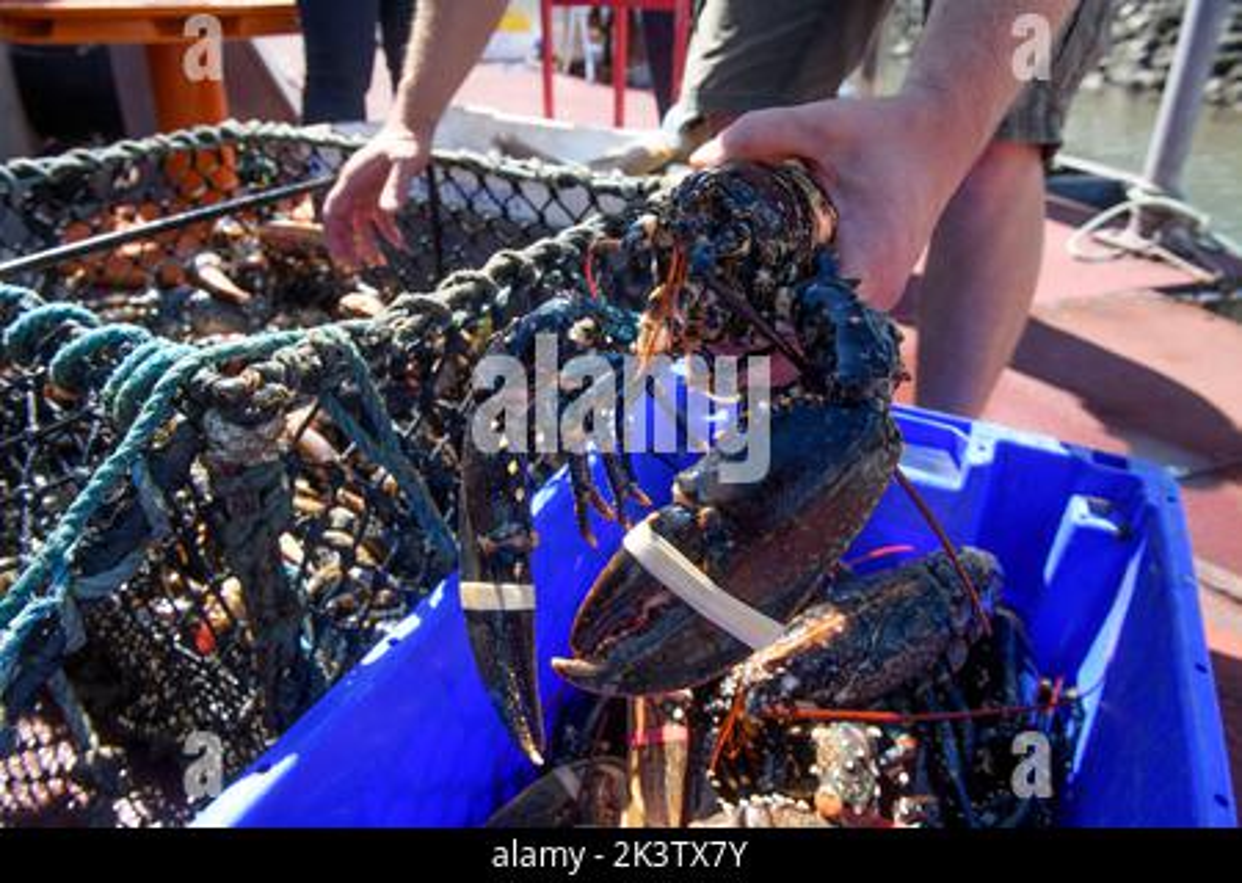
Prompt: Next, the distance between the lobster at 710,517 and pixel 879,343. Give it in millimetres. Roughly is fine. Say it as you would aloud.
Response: one hundred one millimetres

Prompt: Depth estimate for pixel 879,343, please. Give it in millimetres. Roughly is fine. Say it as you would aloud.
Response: six hundred twenty-five millimetres

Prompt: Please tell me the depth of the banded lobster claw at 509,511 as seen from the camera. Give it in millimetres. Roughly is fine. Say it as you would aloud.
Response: six hundred sixty-three millimetres

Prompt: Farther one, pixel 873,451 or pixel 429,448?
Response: pixel 429,448

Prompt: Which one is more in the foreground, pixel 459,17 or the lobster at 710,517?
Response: the lobster at 710,517

